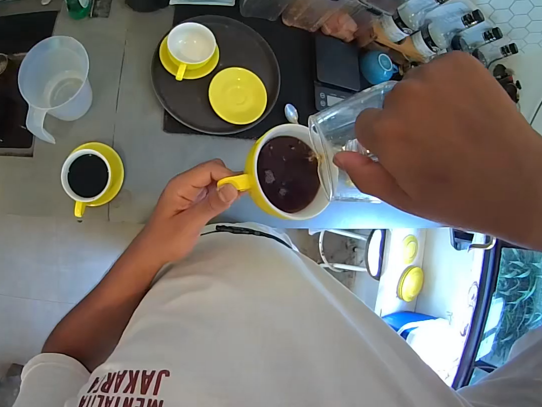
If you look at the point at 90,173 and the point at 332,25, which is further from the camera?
the point at 332,25

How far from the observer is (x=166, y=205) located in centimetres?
28.7

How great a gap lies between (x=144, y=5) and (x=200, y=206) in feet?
1.759

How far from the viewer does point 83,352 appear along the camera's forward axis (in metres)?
0.282

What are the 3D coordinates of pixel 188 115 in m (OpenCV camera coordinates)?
(-0.162, -0.177, 0.583)

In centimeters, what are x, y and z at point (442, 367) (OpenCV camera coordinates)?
(73.6, 65.2, 98.4)

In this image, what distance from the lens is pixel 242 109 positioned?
0.611 metres

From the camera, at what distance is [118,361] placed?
0.190m

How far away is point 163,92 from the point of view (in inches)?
22.02

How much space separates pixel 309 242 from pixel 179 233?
1404 millimetres

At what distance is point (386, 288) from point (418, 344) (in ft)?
0.962

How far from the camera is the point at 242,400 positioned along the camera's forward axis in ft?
0.552

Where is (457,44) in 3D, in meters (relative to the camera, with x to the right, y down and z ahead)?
(0.562, -0.433, 0.675)

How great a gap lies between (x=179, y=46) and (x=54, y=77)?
257 mm

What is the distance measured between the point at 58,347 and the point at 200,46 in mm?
579

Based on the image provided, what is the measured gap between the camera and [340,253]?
5.477 ft

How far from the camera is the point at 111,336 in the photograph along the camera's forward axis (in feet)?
0.950

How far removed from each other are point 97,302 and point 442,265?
4.214ft

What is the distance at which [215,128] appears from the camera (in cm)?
60.2
